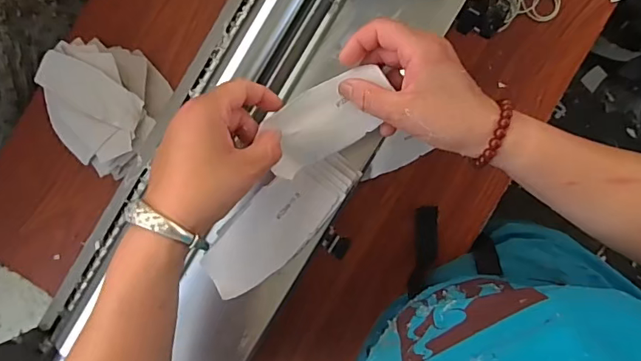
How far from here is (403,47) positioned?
33.2 centimetres

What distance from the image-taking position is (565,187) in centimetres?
34.2

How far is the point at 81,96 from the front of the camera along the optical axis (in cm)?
57.6

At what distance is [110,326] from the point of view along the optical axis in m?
0.287

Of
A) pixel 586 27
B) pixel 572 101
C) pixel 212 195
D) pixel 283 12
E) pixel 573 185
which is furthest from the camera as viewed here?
pixel 572 101

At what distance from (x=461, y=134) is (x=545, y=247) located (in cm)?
27.2

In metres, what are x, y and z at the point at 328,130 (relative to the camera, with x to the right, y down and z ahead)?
(0.006, -0.040, 0.375)

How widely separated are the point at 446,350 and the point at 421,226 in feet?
1.056

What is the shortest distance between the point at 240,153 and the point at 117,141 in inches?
12.89

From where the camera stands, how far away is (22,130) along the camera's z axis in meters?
0.651

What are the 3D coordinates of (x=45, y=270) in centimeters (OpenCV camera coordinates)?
(-38.0, 12.4, 65.9)

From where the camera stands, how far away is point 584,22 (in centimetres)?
58.0

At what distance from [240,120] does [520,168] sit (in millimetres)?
208

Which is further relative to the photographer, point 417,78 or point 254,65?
point 254,65

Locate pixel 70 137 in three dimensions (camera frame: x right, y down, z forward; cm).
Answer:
(-31.2, -5.4, 59.4)

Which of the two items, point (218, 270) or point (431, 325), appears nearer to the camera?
point (431, 325)

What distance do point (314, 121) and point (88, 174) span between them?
0.432 m

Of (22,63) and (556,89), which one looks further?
(22,63)

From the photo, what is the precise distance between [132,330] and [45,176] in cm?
46.7

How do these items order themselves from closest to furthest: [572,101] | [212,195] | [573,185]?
[212,195] < [573,185] < [572,101]

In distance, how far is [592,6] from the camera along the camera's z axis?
22.71 inches

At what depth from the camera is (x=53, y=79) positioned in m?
0.577

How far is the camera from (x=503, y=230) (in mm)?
634
